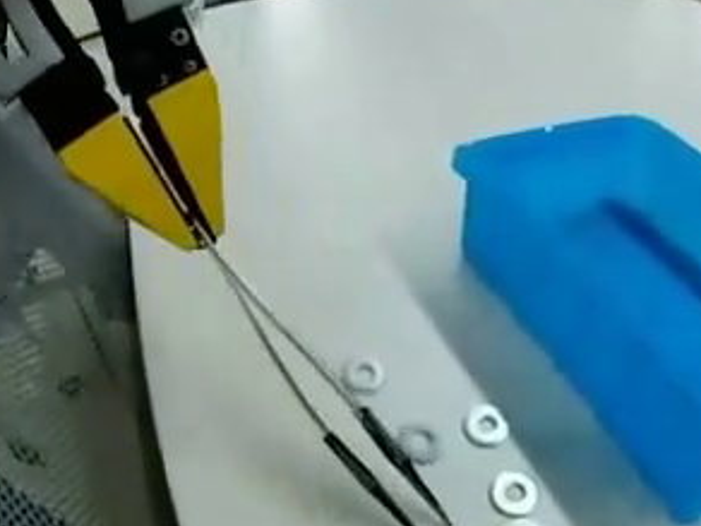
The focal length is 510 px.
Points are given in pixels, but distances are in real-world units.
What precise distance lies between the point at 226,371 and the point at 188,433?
0.030 metres

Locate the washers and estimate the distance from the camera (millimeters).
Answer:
(486, 428), 164 millimeters

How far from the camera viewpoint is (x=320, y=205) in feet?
0.871

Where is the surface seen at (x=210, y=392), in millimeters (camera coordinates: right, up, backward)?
(-53, -48, -182)

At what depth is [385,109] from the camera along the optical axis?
0.350m

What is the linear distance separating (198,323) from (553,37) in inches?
19.17

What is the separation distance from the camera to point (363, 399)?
0.176 metres

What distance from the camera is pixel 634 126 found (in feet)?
0.730

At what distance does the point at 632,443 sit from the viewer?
14.2 cm

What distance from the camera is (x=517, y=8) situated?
59.1 centimetres

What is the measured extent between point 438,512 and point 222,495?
0.070 metres

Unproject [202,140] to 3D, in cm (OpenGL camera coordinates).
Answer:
(-4.2, 3.5, -13.7)

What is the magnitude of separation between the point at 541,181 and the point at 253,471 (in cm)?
17.4

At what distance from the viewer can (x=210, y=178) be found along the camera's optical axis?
5.52 inches

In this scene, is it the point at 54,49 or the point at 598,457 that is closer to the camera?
the point at 54,49

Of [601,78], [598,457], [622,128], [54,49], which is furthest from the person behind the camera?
[601,78]

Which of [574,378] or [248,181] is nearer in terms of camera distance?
[574,378]

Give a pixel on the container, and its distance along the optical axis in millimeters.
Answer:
[668,303], 195 millimeters

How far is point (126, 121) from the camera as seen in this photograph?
4.96 inches

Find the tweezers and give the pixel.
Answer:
(354,464)
